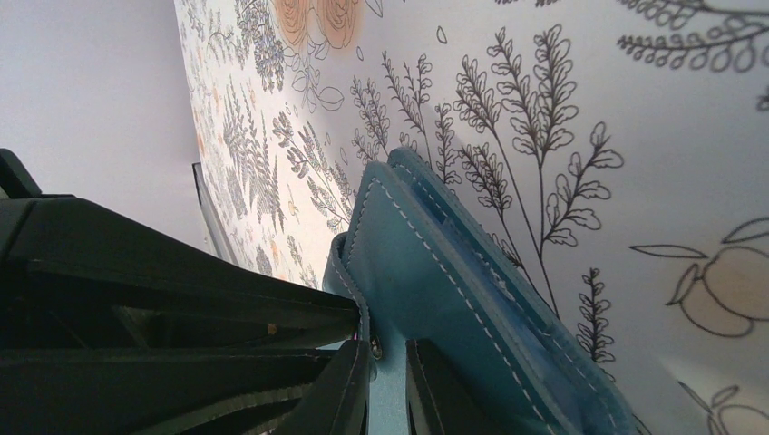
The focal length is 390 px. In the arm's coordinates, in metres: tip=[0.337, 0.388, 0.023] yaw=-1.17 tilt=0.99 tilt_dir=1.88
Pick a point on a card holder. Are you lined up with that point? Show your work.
Card holder: pixel (439, 290)
Where the gripper would land if it went straight down: (394, 359)
Offset right in the image ≈ 0.011 m
Offset up in the image ≈ 0.023 m
Image right, in the arm's axes = (cos(yaw), sin(yaw)) = (cos(-1.17), sin(-1.17)) = (0.390, -0.921)
Image up, in the arm's axes = (-sin(yaw), cos(yaw)) = (0.921, 0.390)
Move = offset right × image right + offset up × image up = 0.011 × (0.390, -0.921) + 0.023 × (0.921, 0.390) = (0.025, -0.001) m
Target = tip + move = (0.337, 0.388) + (0.025, -0.001) = (0.362, 0.387) m
Distance to move = √(0.025² + (-0.001)²) = 0.025 m
Lined up (within 0.02 m)? 0.025 ≥ 0.02, so no
